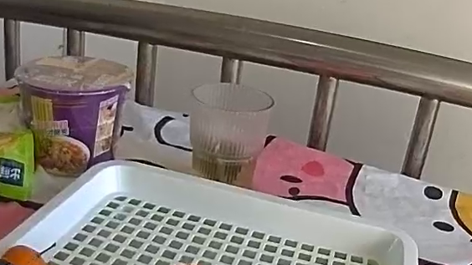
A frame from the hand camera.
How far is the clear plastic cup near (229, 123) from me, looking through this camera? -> 50.6 centimetres
